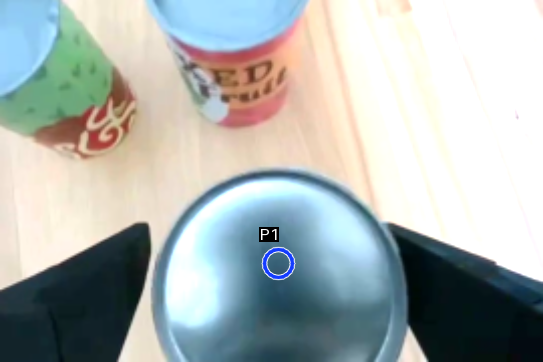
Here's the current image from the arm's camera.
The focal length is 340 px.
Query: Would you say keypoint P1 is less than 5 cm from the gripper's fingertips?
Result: yes
